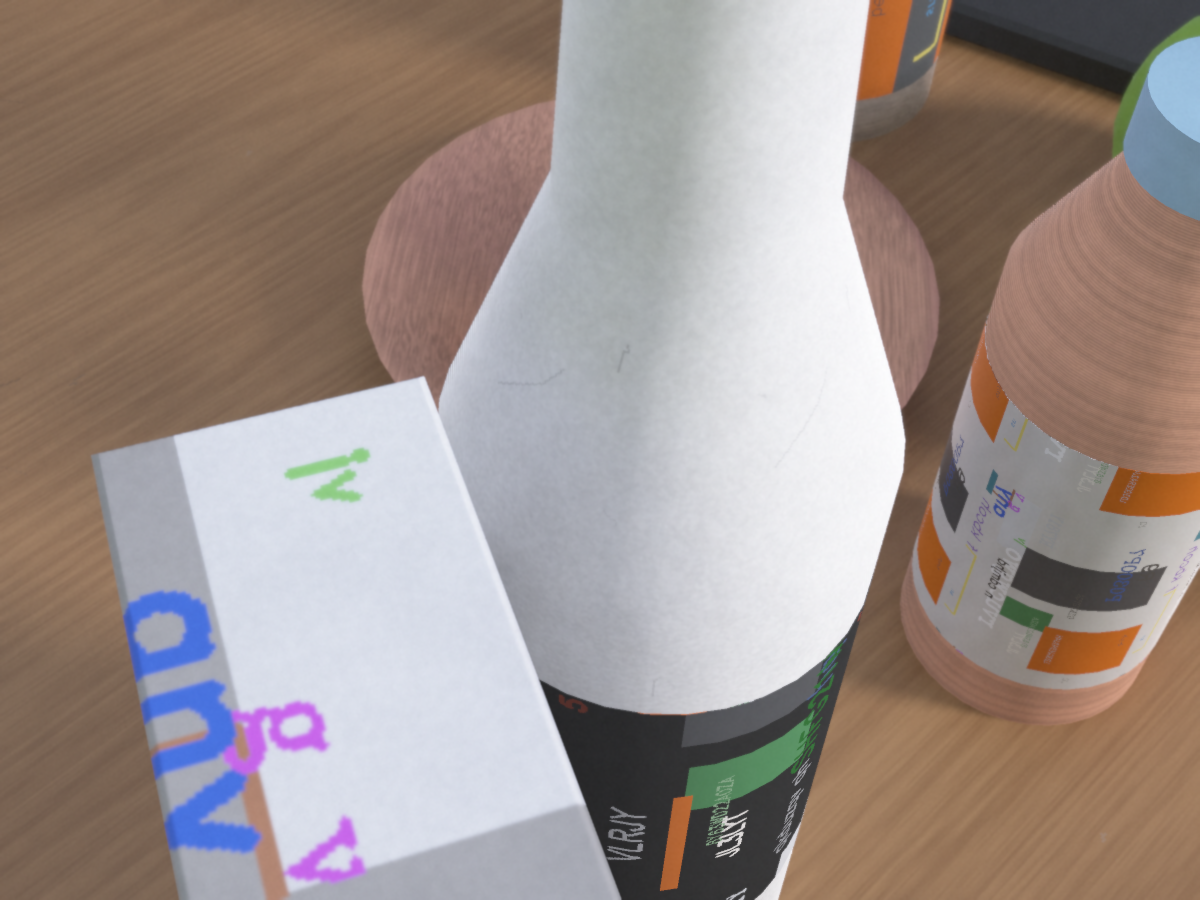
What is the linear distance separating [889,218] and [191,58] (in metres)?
0.208

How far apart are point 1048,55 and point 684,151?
0.353 meters

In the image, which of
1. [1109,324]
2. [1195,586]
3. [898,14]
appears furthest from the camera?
[898,14]

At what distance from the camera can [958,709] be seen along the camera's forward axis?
0.339 m

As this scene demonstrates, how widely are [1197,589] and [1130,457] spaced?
4.21 inches

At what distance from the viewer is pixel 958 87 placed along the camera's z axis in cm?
47.0

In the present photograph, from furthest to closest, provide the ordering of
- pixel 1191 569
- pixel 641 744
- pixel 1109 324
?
pixel 1191 569
pixel 1109 324
pixel 641 744

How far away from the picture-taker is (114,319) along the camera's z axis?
40.1 cm

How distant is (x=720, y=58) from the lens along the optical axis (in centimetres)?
14.4

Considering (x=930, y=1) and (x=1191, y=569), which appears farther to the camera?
(x=930, y=1)

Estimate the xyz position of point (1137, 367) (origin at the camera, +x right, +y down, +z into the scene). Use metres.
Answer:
(0.086, -0.013, 0.258)

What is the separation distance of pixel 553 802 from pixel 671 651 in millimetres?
57

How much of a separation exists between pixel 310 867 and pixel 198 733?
0.017 meters

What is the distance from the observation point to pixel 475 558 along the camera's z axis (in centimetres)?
15.5

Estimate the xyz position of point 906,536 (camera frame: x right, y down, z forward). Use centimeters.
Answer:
(7.0, 2.0, 36.7)

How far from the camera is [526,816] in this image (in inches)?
5.43

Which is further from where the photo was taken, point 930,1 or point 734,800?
point 930,1

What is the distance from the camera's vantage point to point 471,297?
0.400m

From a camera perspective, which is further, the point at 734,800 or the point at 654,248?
the point at 734,800

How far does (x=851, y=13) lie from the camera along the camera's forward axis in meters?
0.148

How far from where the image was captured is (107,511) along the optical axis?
157 mm

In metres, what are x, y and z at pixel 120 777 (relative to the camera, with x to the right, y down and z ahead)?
(-0.096, 0.066, 0.323)

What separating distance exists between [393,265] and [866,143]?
0.477 ft
